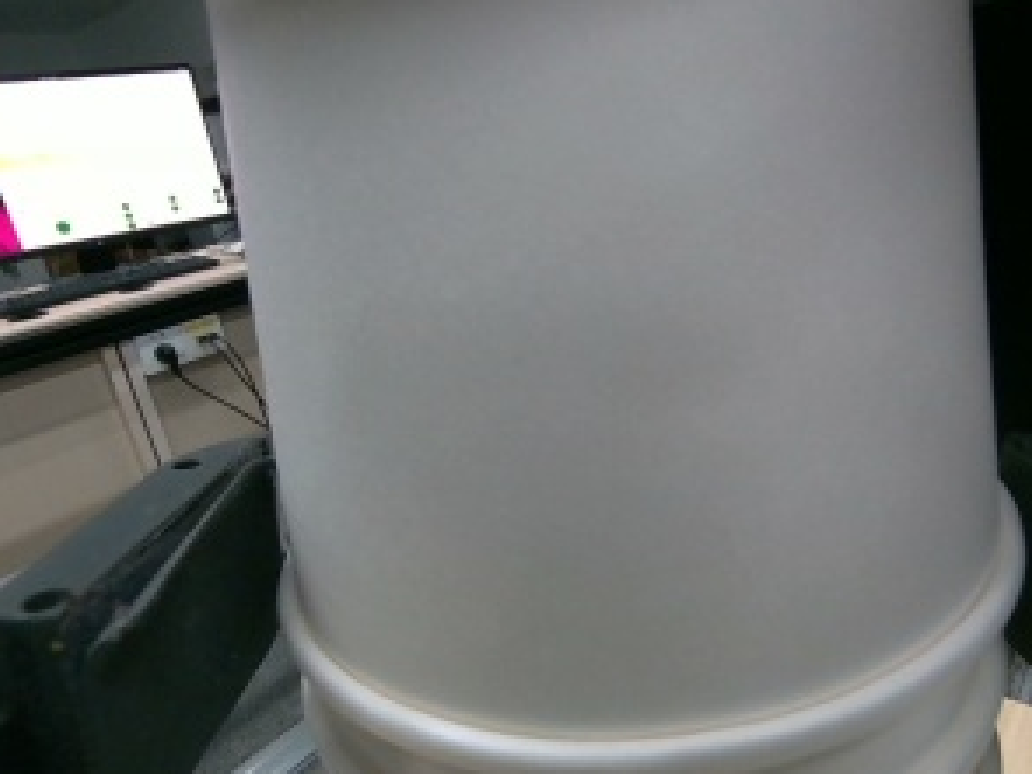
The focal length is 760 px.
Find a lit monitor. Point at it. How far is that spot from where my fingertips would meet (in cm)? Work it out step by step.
Where the fingertips would meet: pixel (634, 457), depth ≈ 11.4 cm
Lit monitor: pixel (43, 166), depth ≈ 151.8 cm
Ahead = object depth - fingertip depth = 151.8 - 11.4 = 140.4 cm
Right of the fingertips ≈ -107.1 cm
Down from the fingertips ≈ -49.3 cm
Straight-line distance = sqrt(ahead^2 + right^2 + down^2) = sqrt(140.4^2 + (-107.1)^2 + (-49.3)^2) = 183.3 cm
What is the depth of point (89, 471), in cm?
138.8
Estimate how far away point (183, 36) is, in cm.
396.7
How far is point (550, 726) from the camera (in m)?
0.058
